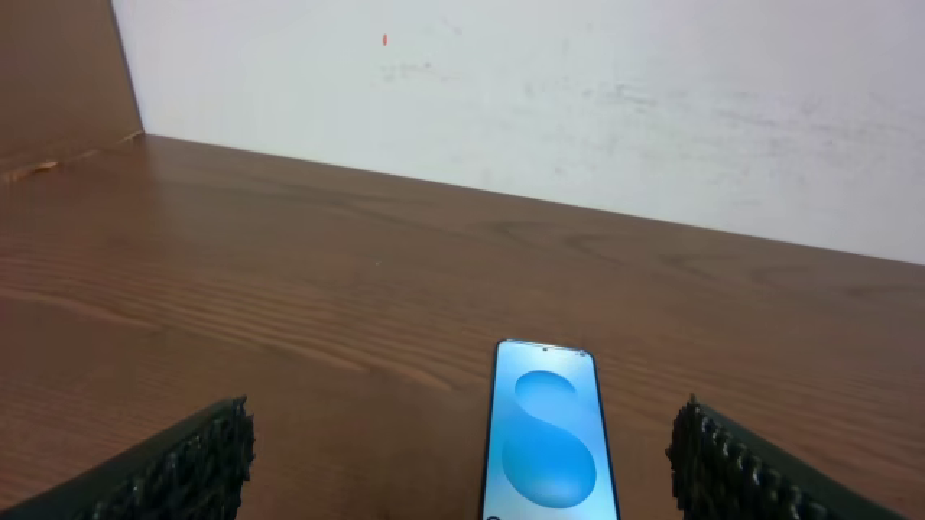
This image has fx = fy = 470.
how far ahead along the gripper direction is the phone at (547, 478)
Roughly 11.2 cm
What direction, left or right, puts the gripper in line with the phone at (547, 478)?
Right
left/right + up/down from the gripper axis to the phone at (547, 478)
Right: 4.6 cm / down: 15.5 cm
